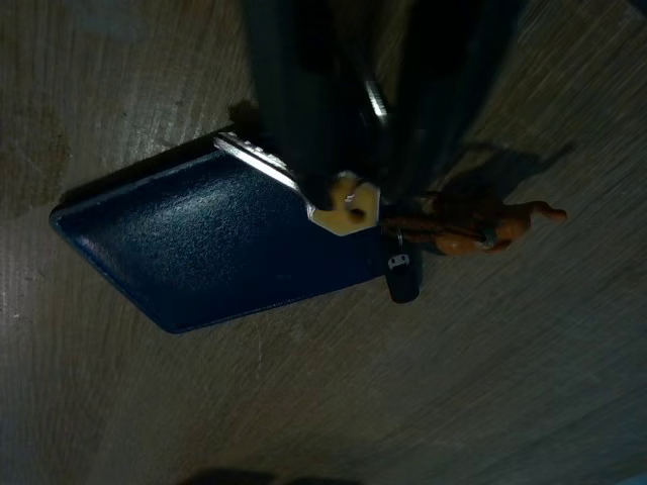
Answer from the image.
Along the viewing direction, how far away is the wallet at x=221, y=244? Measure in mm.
About 139 mm
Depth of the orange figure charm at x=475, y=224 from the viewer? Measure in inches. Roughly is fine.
About 5 in
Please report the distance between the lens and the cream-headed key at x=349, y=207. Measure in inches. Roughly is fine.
About 5 in
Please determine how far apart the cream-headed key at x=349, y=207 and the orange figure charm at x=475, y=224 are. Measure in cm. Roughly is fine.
About 4 cm
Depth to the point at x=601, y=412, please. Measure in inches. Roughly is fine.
About 11 in
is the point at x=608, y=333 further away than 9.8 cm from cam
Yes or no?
Yes
